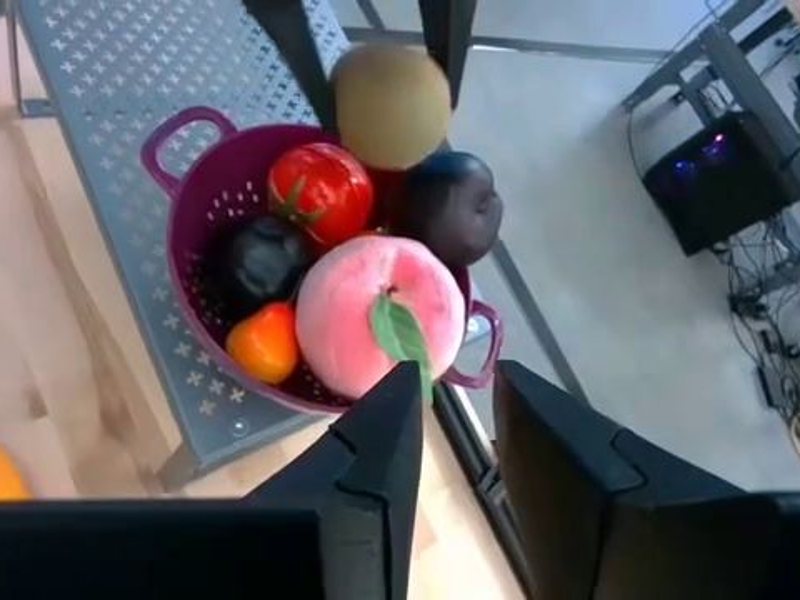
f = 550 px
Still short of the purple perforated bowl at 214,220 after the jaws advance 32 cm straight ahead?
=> no
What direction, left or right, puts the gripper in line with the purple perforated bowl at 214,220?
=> left
